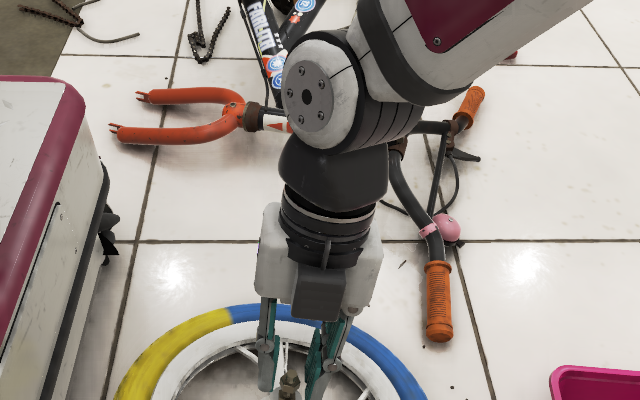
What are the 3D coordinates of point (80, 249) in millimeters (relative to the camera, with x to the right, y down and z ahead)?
(-216, 45, 506)

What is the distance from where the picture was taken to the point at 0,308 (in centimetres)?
36.2

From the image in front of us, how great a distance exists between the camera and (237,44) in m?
0.999

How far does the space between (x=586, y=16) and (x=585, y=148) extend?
42.7cm

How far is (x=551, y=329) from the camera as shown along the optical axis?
2.120 ft

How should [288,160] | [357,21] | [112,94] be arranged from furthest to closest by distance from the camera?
[112,94] → [288,160] → [357,21]

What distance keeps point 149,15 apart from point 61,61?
7.68 inches

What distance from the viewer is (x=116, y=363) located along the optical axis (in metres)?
0.587

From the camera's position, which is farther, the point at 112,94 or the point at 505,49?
the point at 112,94

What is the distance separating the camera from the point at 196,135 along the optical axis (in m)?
0.753

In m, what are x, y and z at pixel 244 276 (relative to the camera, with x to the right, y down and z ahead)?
(-0.090, 0.091, 0.669)

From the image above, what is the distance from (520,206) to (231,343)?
0.445m

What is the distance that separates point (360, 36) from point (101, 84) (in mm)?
722

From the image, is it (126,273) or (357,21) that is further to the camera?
(126,273)

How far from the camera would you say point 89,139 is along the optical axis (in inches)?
20.84

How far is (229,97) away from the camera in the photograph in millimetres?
799

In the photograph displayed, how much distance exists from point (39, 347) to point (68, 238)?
0.095m

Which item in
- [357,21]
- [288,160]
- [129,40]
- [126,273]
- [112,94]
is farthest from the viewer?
[129,40]

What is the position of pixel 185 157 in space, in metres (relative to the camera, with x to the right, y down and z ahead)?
(-0.192, -0.061, 0.799)

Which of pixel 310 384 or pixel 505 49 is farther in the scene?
pixel 310 384

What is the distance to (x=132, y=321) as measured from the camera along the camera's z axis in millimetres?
621

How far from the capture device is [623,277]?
703mm

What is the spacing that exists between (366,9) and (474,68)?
0.201ft
